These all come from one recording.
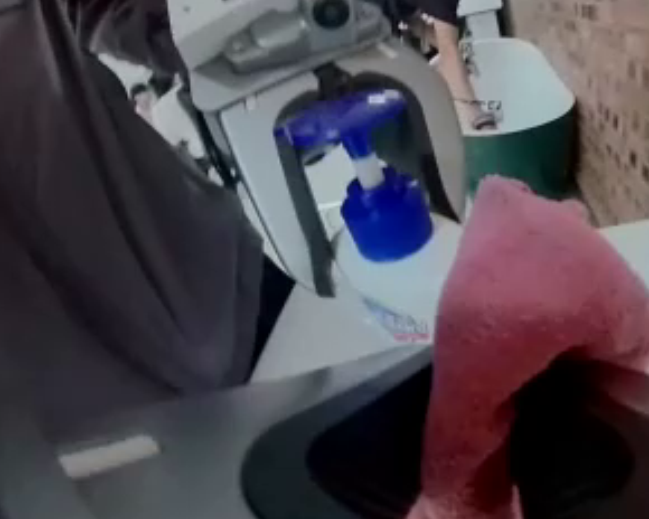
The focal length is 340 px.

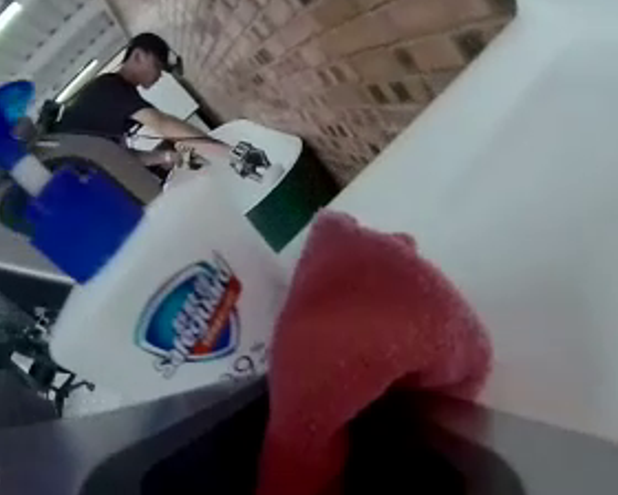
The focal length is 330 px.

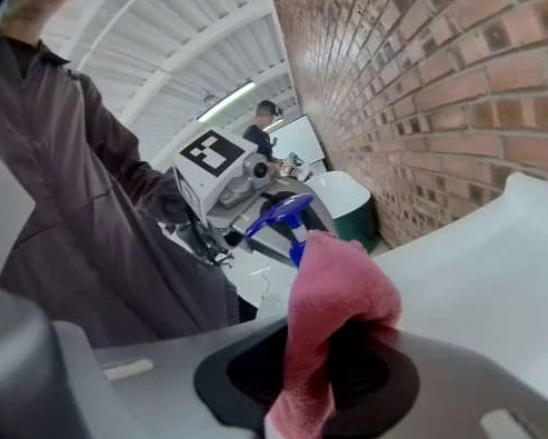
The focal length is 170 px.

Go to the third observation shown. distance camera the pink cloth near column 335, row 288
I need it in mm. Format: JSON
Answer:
{"result_mm": 69}
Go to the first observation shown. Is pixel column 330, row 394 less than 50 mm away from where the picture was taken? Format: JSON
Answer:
{"result": false}
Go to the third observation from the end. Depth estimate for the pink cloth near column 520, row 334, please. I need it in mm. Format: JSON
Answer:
{"result_mm": 67}
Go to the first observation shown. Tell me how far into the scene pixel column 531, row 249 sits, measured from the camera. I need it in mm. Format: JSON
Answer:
{"result_mm": 69}
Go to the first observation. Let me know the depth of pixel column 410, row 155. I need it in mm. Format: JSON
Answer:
{"result_mm": 160}
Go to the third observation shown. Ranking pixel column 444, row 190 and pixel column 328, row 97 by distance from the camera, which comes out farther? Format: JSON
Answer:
{"result": "pixel column 328, row 97"}
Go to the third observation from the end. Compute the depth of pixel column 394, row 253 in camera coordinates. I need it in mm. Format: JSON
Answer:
{"result_mm": 119}
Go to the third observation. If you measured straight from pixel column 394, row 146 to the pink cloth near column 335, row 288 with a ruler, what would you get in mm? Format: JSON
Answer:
{"result_mm": 760}
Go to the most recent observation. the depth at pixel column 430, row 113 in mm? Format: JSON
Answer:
{"result_mm": 282}
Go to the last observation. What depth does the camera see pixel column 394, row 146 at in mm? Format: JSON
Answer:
{"result_mm": 563}
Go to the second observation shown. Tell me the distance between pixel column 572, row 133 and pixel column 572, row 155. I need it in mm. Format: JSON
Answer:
{"result_mm": 18}
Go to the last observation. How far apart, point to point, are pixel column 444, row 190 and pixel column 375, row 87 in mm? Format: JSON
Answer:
{"result_mm": 470}
